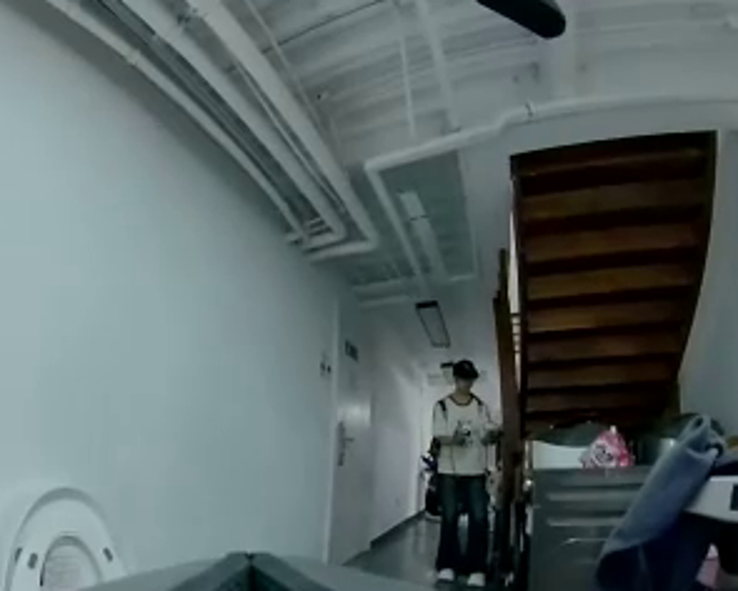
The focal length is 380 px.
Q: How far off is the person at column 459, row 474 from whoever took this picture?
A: I'd estimate 7.4 ft.
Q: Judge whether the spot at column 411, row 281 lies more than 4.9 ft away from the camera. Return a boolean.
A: true
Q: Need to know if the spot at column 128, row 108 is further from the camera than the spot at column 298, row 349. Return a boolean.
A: false
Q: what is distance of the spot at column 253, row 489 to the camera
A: 5.3 ft, roughly.
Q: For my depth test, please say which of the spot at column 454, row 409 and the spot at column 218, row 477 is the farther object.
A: The spot at column 454, row 409 is deeper.
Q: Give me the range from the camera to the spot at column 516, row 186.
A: The spot at column 516, row 186 sits about 7.4 ft away.
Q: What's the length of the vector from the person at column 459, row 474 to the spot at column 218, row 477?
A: My estimate is 5.0 ft.
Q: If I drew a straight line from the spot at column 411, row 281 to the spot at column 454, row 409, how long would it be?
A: Straight line: 4.2 ft.
